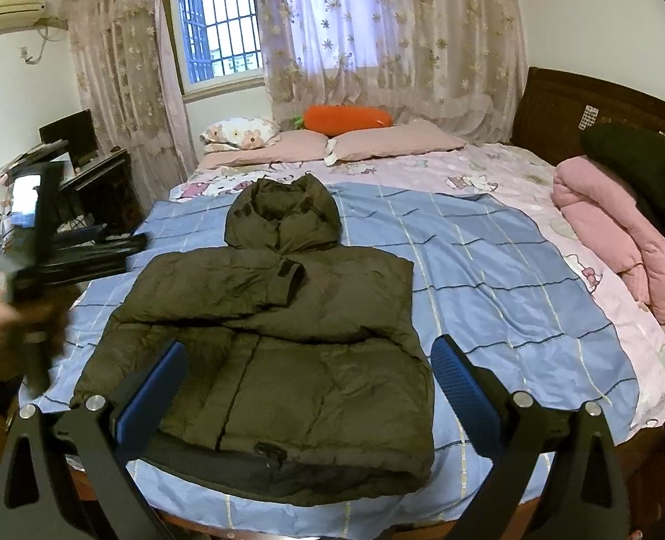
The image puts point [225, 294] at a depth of 481 millimetres.
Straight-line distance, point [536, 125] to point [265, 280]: 1856 millimetres.
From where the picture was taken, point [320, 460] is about 289 millimetres away.
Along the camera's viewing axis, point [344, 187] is 990 millimetres out.
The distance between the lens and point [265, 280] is 501 millimetres.
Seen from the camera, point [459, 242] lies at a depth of 684 millimetres.
